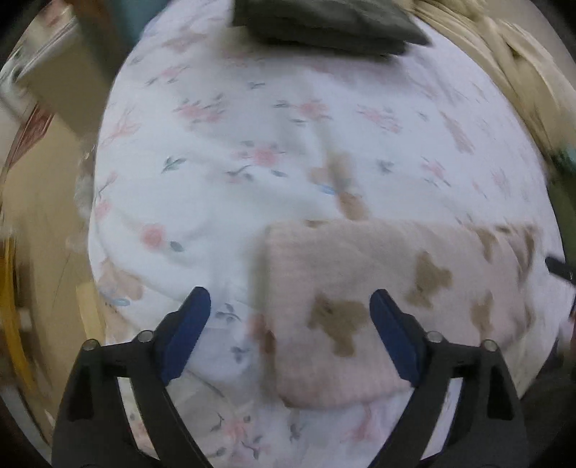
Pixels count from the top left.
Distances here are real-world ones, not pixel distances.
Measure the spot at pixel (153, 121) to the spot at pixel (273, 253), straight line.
204mm

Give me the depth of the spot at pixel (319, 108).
211mm

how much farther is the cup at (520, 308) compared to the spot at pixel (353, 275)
no cup visible

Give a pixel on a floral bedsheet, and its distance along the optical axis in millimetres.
(270, 151), 187mm

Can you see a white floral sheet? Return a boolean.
true

